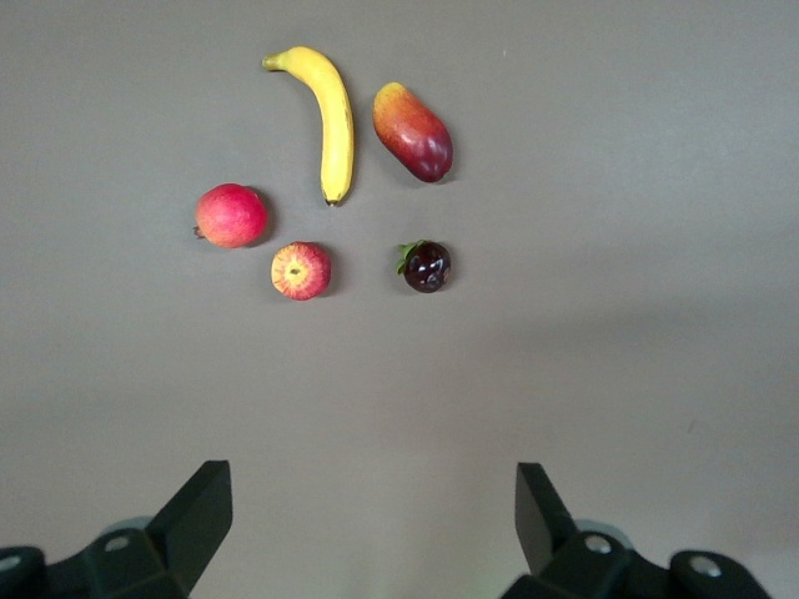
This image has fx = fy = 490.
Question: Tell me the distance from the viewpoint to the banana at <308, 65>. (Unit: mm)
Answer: The banana at <308, 65> appears at a camera distance of 552 mm.

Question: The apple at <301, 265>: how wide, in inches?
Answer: The true width of the apple at <301, 265> is 2.7 in.

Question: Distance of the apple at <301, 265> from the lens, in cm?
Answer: From the lens, the apple at <301, 265> is about 55.9 cm away.

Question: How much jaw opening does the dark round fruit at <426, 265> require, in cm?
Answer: Edge to edge, the dark round fruit at <426, 265> spans 5.6 cm.

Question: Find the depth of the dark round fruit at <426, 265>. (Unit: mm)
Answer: Measured from the camera, the dark round fruit at <426, 265> is 564 mm away.

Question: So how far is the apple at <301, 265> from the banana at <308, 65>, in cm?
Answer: distance from the apple at <301, 265> to the banana at <308, 65> is roughly 22.9 cm

